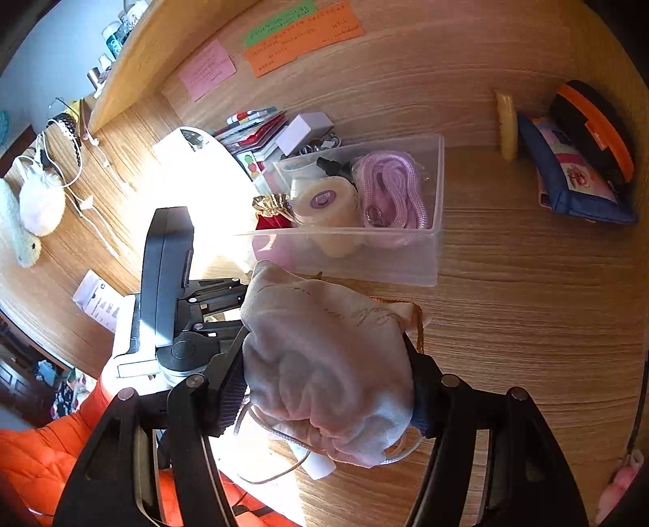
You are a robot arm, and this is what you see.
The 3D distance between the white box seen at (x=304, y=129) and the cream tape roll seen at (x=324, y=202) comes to 0.175 m.
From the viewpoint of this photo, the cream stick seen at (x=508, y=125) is 0.212 m away.
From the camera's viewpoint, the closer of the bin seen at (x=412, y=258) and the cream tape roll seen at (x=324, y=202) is the bin.
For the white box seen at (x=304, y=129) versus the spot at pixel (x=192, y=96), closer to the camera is the white box seen at (x=304, y=129).
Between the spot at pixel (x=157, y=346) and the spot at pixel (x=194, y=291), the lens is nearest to the spot at pixel (x=157, y=346).
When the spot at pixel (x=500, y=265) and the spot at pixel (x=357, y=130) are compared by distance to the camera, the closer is the spot at pixel (x=500, y=265).
